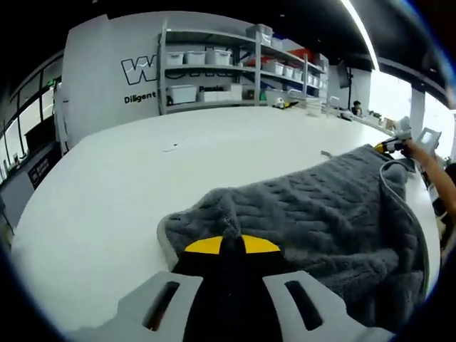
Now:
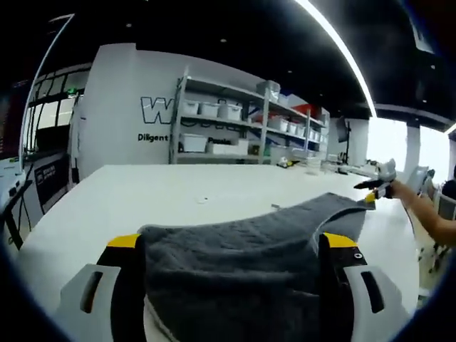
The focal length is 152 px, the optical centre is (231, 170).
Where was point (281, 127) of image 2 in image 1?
[277, 71]
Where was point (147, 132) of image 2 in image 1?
[134, 94]
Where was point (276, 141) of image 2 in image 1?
[272, 85]
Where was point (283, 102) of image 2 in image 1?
[277, 45]
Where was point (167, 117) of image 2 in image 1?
[152, 74]
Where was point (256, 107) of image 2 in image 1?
[247, 51]
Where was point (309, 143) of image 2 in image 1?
[308, 88]
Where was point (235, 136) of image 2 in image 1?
[227, 82]
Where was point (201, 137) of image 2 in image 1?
[190, 87]
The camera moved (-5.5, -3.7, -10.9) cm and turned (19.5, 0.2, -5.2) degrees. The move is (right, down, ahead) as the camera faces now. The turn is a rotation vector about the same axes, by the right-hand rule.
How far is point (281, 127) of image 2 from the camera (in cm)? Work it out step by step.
Same point in image 1: (277, 71)
Lens distortion: too large to triangulate
Depth by eye ≈ 297.9 cm
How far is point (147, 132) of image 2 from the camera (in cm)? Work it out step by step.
Same point in image 1: (134, 94)
Lens distortion: too large to triangulate
Depth by eye ≈ 222.1 cm
